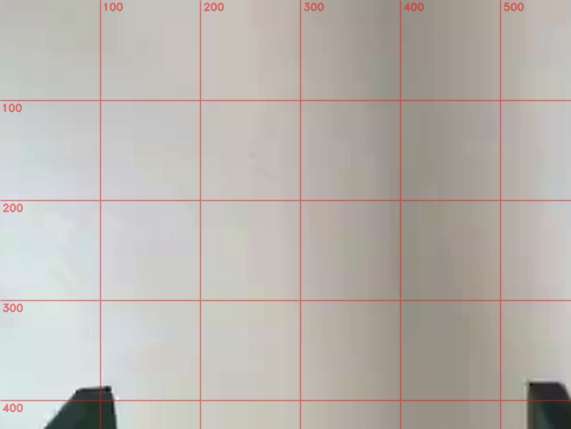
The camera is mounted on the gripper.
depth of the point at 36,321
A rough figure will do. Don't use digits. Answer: twenty-five inches
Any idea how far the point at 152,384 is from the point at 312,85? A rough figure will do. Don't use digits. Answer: eleven inches
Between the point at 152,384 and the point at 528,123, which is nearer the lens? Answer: the point at 528,123
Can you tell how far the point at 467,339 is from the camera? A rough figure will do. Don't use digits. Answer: twenty-two inches
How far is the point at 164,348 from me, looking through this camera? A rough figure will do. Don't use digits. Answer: twenty-four inches
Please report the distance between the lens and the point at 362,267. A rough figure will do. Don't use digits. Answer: twenty-two inches
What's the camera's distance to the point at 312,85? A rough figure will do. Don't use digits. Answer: twenty-two inches
